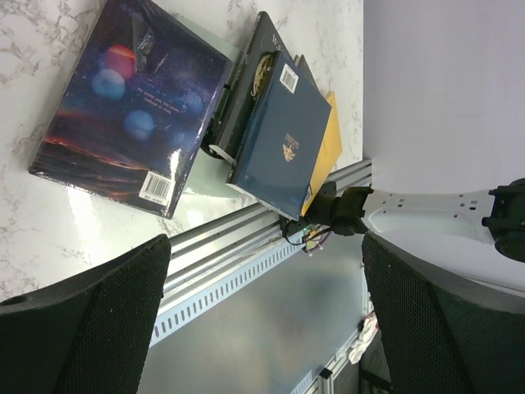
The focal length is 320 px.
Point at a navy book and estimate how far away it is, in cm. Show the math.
Location: (123, 139)
Opposite edges: (100, 195), (170, 16)
Span in pixels = √((170 − 100)² + (195 − 16)²) = 192 px
Real span ≈ 21.3 cm
Distance = focal length × real span ÷ span in pixels = 320 × 21.3 ÷ 192 = 35.5 cm
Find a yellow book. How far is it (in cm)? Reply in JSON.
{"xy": [330, 151], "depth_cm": 68.2}
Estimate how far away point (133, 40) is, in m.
0.336
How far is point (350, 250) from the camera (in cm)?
86.6
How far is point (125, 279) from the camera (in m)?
0.102
